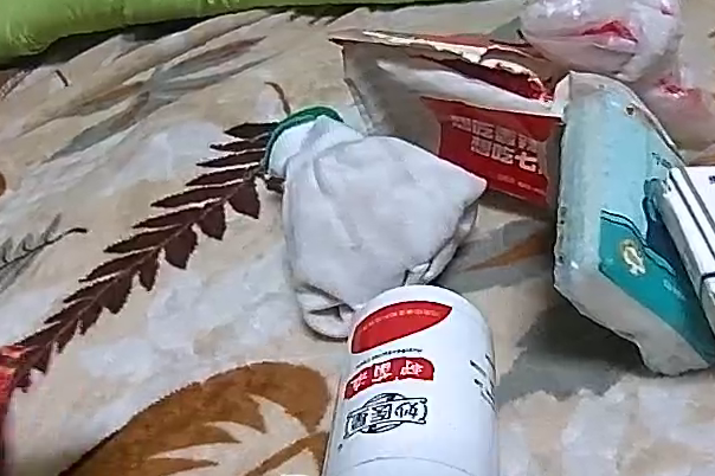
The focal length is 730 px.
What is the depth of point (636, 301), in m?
0.175
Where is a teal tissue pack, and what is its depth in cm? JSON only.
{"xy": [622, 232], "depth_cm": 17.7}
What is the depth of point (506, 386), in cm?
20.9
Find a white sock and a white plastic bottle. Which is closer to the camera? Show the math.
White sock: at (366, 216), depth ≈ 23.0 cm
White plastic bottle: at (407, 441), depth ≈ 11.1 cm
Depths: 11.1 < 23.0
Closer to the camera: white plastic bottle
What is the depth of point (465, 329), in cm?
13.2
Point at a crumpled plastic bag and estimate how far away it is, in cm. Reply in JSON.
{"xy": [597, 20], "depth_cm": 22.3}
